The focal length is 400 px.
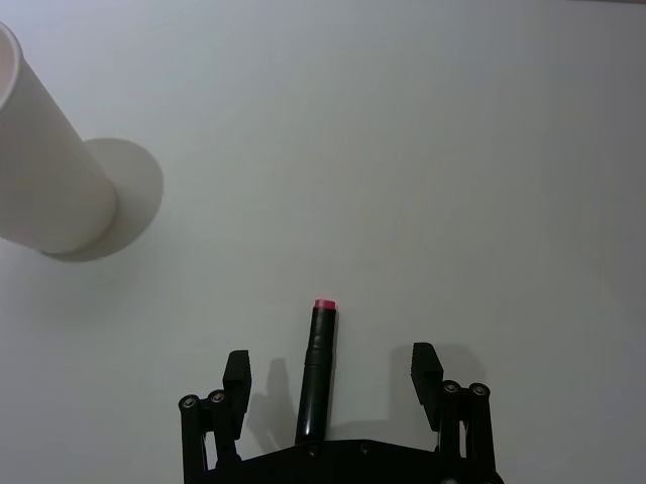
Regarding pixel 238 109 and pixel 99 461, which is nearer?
pixel 99 461

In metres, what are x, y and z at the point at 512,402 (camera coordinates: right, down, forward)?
(0.106, 0.089, 0.218)

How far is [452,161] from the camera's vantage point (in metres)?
0.276

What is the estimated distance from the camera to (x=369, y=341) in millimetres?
230

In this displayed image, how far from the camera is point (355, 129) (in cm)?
28.6

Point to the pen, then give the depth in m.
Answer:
(315, 368), 0.211 m

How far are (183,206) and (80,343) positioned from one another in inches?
4.04

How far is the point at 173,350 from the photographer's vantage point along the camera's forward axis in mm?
230

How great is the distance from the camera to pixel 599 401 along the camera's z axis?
0.218m

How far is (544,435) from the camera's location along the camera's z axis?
21.2 cm

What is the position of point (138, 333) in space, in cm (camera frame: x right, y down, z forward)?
(-10.7, 5.4, 23.3)

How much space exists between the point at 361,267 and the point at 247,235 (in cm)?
7.6

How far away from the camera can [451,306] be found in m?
0.238

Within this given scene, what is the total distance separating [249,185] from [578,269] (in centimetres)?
21.8

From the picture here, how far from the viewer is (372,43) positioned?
316mm

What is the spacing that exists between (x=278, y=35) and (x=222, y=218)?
0.545 feet

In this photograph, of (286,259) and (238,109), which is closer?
(286,259)

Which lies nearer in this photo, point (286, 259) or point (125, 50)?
point (286, 259)
